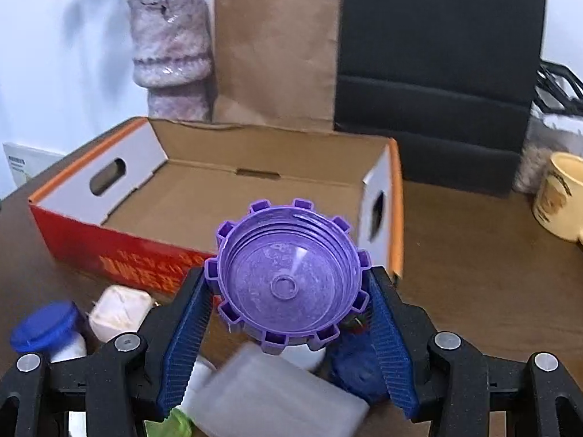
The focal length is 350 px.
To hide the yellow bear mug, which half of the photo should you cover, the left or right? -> right
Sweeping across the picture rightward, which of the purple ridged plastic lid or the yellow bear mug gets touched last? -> the yellow bear mug
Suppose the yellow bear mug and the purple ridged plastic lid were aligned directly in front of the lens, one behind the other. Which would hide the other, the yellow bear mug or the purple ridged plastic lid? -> the purple ridged plastic lid
